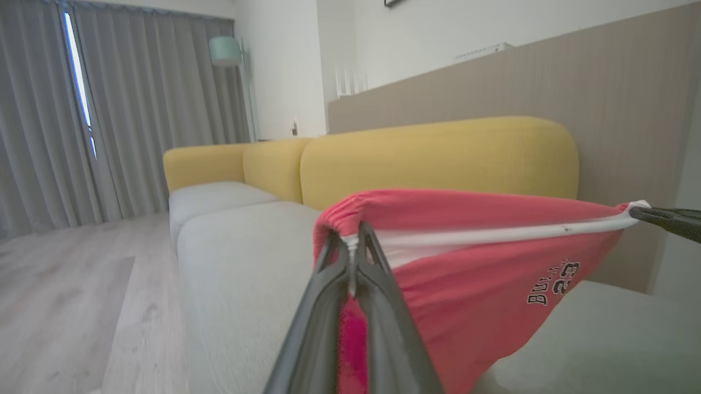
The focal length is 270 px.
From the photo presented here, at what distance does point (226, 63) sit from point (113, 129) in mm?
1263

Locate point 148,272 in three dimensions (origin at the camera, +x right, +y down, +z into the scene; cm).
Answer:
(-110.7, 34.7, 143.0)

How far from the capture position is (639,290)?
631mm

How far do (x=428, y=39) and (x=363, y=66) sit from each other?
1.712 ft

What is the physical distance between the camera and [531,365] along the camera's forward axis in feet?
0.998

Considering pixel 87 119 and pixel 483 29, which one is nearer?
pixel 483 29

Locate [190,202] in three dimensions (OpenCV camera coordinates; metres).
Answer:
(-0.903, -0.038, 1.497)

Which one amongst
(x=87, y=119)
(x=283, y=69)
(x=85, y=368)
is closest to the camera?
(x=85, y=368)

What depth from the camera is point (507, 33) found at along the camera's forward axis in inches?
39.87

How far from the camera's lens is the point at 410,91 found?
112.4 cm

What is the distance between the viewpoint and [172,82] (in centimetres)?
269.7

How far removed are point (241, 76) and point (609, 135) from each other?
3.305 metres

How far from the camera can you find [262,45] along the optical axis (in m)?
2.354

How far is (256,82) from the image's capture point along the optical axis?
2.640 meters

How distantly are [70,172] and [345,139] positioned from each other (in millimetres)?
2851

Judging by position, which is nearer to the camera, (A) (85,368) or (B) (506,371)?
(B) (506,371)

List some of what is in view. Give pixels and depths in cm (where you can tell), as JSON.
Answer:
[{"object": "grey seat cushions", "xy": [240, 262], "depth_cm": 65.1}, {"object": "garment", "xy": [471, 284]}, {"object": "floor lamp", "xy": [226, 52], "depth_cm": 245.1}]

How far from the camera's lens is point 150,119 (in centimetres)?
264.8
